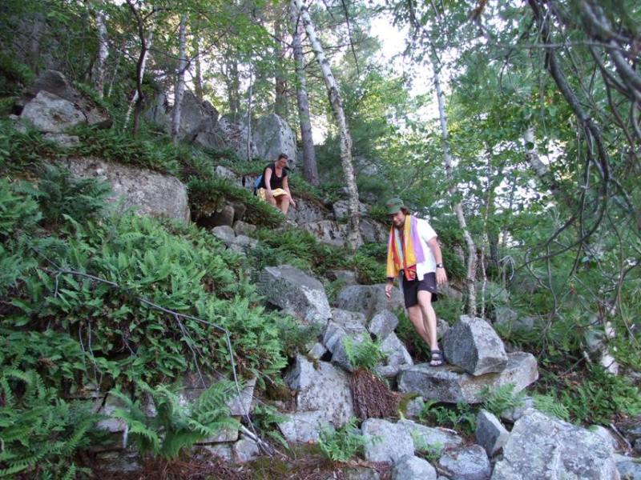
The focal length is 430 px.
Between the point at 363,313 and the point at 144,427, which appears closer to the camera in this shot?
the point at 144,427

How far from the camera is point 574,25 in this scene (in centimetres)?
138

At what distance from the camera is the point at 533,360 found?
6.13 meters

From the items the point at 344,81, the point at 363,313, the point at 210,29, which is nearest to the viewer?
the point at 363,313

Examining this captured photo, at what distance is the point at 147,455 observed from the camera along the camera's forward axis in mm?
3291

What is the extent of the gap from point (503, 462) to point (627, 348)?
16.1ft

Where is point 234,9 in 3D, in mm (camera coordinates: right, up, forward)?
(-2971, 7973, 14734)

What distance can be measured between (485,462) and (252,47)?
927 centimetres

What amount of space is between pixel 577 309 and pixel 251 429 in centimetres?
475

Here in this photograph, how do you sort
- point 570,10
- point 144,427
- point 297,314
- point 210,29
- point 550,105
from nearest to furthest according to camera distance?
point 570,10
point 144,427
point 550,105
point 297,314
point 210,29

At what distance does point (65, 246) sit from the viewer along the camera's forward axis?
428cm

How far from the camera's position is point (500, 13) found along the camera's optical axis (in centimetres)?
235

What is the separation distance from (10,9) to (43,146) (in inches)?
217

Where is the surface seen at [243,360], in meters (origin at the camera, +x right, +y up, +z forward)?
(-0.77, -1.21, 4.29)

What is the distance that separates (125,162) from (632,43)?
8.41m

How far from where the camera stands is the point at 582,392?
21.0 ft

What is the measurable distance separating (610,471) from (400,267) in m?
3.31

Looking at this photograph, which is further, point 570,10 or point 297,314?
point 297,314

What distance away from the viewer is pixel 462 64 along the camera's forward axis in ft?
12.5

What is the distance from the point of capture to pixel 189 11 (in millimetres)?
8438

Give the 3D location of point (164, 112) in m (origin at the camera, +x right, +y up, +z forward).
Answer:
(-6.63, 5.44, 18.19)

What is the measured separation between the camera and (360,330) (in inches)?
245

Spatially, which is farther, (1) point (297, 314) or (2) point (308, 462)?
(1) point (297, 314)
